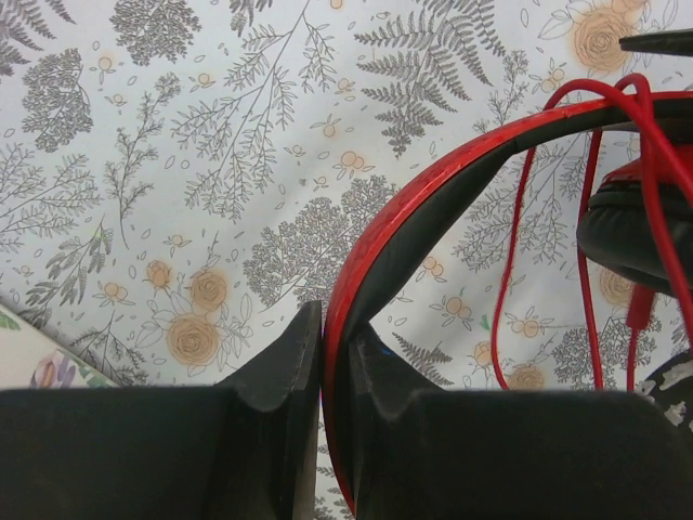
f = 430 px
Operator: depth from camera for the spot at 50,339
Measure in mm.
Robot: Approximately 318 mm.
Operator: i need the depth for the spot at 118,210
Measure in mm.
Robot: Approximately 312 mm.
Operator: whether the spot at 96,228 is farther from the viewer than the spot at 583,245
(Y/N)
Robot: Y.
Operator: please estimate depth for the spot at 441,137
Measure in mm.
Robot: Approximately 303 mm.
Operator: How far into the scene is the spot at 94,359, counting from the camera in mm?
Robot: Approximately 324 mm.
